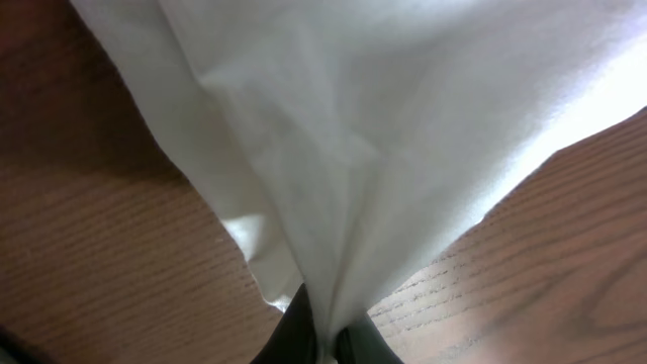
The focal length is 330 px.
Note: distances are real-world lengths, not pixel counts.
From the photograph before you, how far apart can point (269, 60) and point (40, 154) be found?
0.255 ft

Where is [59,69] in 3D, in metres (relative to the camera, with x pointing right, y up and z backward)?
(-0.078, 0.033, -0.095)

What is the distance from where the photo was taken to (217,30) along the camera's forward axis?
0.098 meters

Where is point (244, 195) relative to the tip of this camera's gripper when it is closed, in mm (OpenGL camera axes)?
(-28, 29, -23)

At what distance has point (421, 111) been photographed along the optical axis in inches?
4.72

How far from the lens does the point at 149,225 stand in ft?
0.384

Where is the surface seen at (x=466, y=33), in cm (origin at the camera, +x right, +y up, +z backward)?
(4.8, 5.1, -11.2)

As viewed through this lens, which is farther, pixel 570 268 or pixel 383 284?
pixel 570 268

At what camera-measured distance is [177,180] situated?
0.113 m

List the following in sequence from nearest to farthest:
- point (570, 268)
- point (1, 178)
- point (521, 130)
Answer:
point (1, 178) → point (521, 130) → point (570, 268)

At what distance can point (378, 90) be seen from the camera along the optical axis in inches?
4.51

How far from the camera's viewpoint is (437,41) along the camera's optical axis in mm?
111

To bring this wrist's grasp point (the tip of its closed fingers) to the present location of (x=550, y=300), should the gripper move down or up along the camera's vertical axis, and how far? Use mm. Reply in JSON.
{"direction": "down", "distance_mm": 27}

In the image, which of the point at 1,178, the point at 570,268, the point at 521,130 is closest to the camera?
the point at 1,178

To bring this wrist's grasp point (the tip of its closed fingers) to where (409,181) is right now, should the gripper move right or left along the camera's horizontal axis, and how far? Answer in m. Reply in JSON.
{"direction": "right", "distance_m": 0.034}

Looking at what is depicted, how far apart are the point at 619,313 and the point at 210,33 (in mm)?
244

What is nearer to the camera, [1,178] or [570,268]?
[1,178]

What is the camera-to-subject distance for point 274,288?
0.443ft

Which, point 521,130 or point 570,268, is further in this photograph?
point 570,268

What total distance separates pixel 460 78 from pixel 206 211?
10.4cm

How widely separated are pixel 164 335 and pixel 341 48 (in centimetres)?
13.3

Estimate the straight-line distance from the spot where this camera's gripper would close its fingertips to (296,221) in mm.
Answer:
33

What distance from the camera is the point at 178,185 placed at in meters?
0.113

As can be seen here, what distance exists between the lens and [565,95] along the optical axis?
0.127m

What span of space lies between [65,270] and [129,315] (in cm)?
3.0

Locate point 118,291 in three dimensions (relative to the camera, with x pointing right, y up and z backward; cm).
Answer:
(-8.0, -4.2, -12.5)

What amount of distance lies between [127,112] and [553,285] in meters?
0.201
